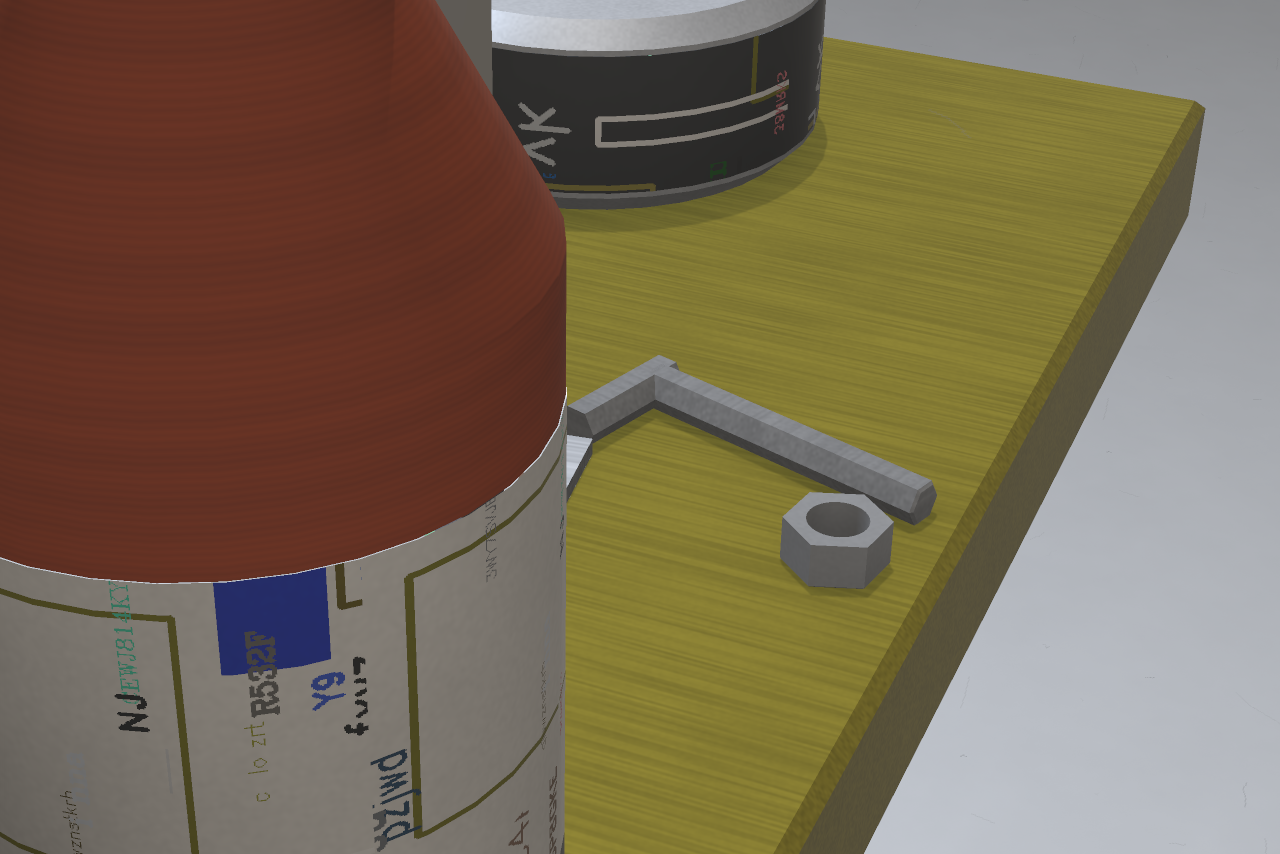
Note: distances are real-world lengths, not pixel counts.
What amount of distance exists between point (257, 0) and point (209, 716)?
0.05 m

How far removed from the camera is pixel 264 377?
0.15m

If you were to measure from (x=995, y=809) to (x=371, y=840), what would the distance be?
1048mm

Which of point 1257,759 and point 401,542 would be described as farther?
point 1257,759

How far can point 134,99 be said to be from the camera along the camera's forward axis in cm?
14.9

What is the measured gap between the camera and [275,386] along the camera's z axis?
0.15m

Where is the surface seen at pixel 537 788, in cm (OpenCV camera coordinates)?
(-0.8, 3.0, 18.8)

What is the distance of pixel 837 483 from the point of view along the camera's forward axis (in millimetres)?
319

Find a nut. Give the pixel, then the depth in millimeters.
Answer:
(836, 540), 298 millimeters

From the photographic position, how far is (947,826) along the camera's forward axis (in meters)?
1.18

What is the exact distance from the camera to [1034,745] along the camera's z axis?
4.046 feet

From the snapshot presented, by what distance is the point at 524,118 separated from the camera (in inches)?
15.20

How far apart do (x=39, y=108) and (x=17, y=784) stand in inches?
2.06

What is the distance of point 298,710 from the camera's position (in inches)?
6.47

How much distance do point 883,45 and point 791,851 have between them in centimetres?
190.2

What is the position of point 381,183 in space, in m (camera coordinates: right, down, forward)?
(-0.018, -0.017, 0.155)

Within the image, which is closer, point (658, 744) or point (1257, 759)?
point (658, 744)

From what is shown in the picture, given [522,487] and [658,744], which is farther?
[658,744]
